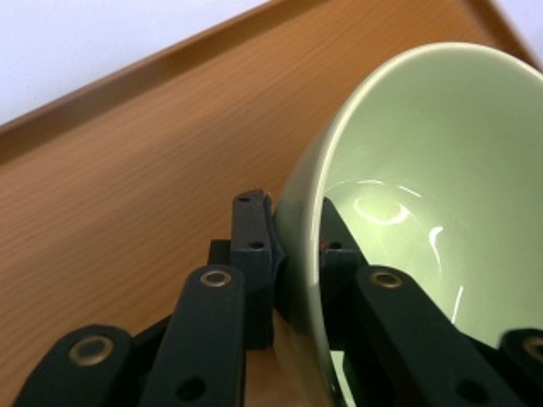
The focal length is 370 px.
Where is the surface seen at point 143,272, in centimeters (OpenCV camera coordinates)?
(-4.7, 2.5, 13.3)

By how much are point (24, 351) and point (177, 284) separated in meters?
0.05

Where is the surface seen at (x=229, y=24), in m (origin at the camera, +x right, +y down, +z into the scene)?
(-0.019, -0.079, 0.161)

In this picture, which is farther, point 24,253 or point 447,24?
point 447,24

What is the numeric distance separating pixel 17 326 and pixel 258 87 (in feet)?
0.44

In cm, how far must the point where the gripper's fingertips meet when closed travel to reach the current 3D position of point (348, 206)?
6.7

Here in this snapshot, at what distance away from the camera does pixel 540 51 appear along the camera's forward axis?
0.27 m

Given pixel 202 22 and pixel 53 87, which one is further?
pixel 202 22

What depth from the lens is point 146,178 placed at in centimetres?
14.0

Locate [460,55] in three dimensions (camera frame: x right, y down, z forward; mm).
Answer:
(54, -43, 109)

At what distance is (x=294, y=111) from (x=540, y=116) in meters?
0.09

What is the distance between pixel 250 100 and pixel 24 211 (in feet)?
0.33

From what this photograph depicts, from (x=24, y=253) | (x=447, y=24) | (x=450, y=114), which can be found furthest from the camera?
(x=447, y=24)

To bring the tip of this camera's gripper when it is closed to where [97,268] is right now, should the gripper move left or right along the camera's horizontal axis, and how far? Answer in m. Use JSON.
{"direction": "left", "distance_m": 0.063}

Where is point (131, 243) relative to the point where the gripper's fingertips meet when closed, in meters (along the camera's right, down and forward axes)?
(-0.053, 0.007, 0.019)

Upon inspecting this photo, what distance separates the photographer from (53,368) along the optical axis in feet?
0.17

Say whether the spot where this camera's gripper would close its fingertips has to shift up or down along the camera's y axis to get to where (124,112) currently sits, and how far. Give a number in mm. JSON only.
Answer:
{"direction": "up", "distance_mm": 44}

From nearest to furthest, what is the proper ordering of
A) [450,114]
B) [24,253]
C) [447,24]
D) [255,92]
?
[24,253]
[450,114]
[255,92]
[447,24]

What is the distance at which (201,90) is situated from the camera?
15.7 centimetres

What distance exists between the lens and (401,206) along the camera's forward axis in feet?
0.59

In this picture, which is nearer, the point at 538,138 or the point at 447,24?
the point at 538,138

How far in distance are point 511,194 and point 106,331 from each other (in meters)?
0.16

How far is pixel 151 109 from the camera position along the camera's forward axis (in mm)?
147

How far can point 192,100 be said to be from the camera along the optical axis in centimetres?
15.5

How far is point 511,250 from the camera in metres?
0.17

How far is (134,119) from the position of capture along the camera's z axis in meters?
0.14

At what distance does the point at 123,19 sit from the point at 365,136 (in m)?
0.11
